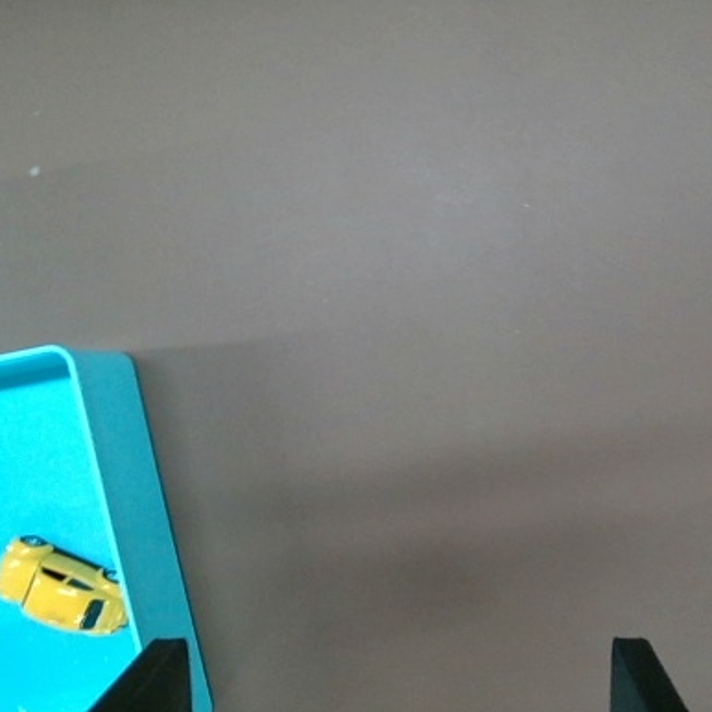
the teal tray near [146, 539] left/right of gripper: left
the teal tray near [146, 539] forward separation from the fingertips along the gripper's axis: 33.5 centimetres
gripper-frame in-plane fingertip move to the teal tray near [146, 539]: 20.4 centimetres left, 8.0 centimetres down
